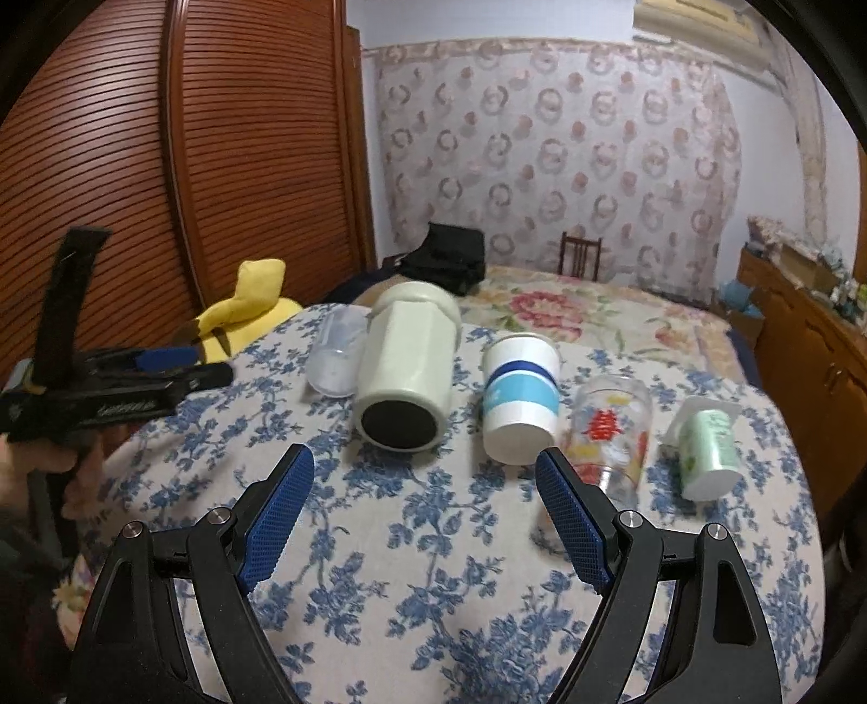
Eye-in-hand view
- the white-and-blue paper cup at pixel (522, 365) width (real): 5.5 centimetres
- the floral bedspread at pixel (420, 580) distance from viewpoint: 16.3 centimetres
